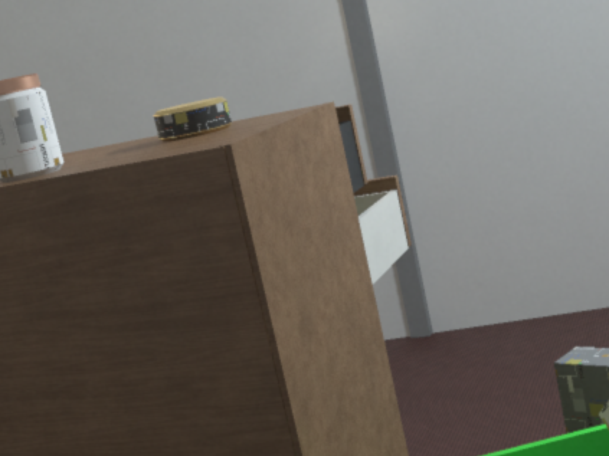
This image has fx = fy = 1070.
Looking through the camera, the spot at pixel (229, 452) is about 1.073 m away.
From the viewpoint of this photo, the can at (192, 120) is 1.190 m away.
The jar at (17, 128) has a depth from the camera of 1.107 m.
